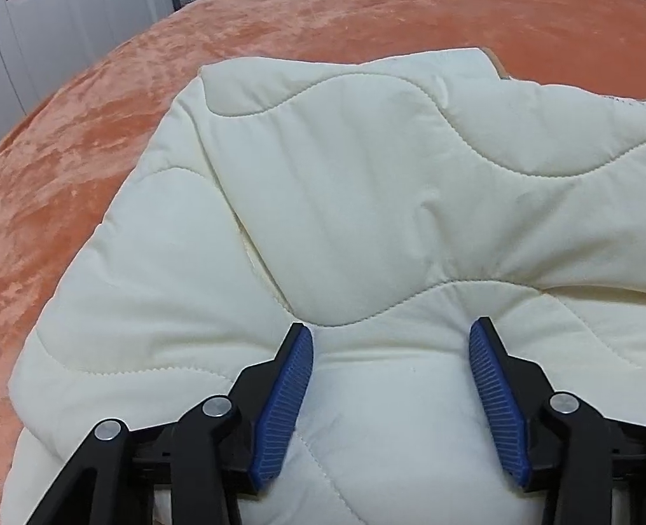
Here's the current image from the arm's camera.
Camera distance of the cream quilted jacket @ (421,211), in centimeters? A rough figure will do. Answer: 12 cm
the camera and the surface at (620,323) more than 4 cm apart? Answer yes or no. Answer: yes
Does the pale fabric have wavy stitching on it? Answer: yes, wavy stitched lines
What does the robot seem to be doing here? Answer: handling or folding quilted fabric
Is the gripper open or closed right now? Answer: The gripper is open, with its two fingers spread apart.
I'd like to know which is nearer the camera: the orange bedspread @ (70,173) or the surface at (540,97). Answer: the surface at (540,97)
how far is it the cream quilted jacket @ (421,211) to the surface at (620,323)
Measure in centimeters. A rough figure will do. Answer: 8 cm
